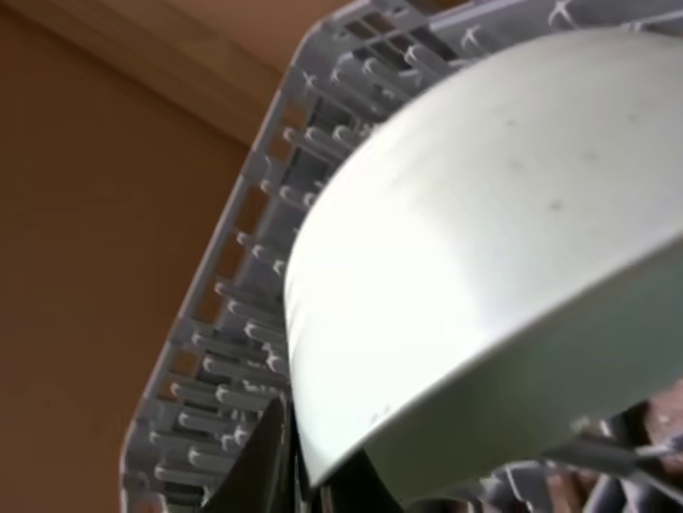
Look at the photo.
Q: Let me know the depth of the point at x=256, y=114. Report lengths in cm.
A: Around 63.3 cm.
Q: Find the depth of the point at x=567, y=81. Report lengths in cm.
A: Around 8.5 cm.
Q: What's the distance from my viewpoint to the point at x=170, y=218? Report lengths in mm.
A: Around 597 mm.
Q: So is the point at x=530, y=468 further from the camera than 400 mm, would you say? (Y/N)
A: N.
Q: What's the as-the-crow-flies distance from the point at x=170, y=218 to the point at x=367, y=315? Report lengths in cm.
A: Around 57.2 cm.
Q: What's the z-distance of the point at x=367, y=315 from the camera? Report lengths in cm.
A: Around 7.9 cm.
